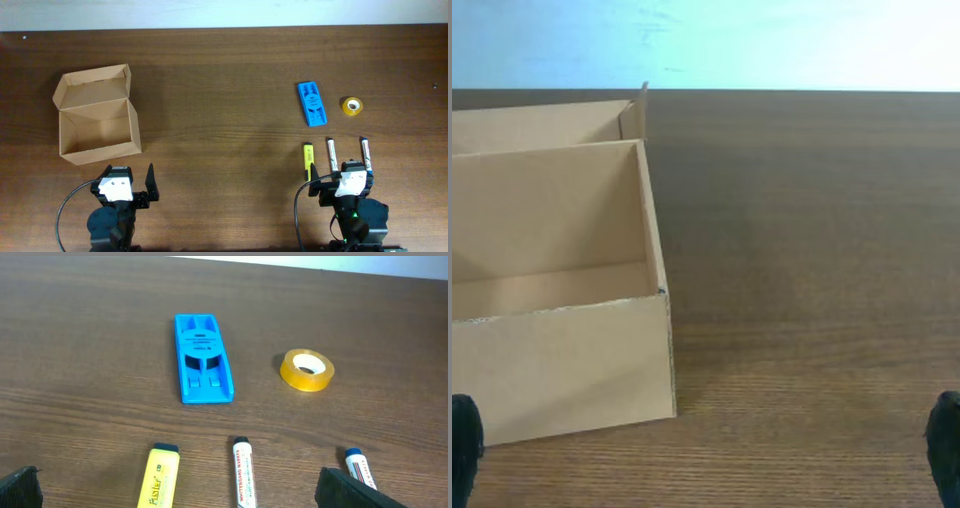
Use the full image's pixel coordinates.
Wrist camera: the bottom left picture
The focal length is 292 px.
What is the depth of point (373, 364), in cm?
37.1
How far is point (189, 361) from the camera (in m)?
0.33
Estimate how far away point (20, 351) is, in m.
0.35
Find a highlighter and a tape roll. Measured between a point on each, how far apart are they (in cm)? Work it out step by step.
Highlighter: at (155, 499), depth ≈ 21.8 cm
Tape roll: at (307, 370), depth ≈ 33.9 cm
Difference in the image plane ≈ 19.4 cm
Depth difference = 33.9 − 21.8 = 12.1 cm
Total distance = √(difference in the image plane² + depth difference²) = √(19.4² + 12.1²) = 22.9 cm
